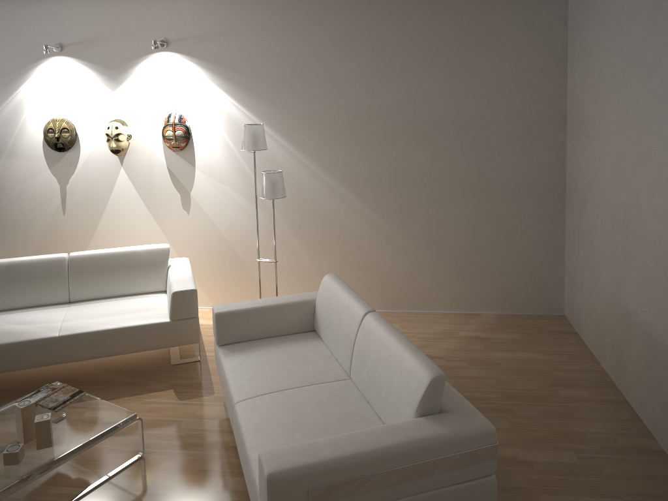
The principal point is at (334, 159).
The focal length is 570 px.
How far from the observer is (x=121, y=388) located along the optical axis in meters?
3.72

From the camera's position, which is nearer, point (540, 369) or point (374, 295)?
point (540, 369)

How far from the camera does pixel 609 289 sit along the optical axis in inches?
145

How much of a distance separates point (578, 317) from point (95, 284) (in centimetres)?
366

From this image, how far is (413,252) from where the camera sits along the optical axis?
4.86m

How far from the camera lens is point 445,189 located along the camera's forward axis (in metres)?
4.77

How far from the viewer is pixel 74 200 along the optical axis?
5.20 metres

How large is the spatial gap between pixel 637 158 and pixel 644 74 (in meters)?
0.46

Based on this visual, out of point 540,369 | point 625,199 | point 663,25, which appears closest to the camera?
point 663,25

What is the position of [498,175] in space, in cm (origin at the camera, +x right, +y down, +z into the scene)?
(135, 13, 470)

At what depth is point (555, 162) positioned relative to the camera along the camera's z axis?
4.64m

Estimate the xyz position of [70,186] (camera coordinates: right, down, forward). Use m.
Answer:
(-2.40, 0.25, 5.19)

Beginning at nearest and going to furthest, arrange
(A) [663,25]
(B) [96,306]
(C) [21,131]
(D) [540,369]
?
(A) [663,25], (D) [540,369], (B) [96,306], (C) [21,131]

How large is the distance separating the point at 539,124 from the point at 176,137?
3042mm

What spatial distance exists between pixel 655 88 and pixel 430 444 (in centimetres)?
211

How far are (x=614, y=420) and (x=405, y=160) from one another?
7.73ft

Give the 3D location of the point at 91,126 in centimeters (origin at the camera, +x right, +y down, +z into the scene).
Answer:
(-216, -29, 510)

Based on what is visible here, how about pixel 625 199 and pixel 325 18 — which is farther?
pixel 325 18

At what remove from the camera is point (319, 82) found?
4.81m

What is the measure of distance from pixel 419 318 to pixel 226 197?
1.95 metres

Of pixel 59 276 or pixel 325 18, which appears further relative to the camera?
pixel 325 18

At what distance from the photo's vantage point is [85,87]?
16.6ft

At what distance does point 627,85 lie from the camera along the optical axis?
10.9 ft
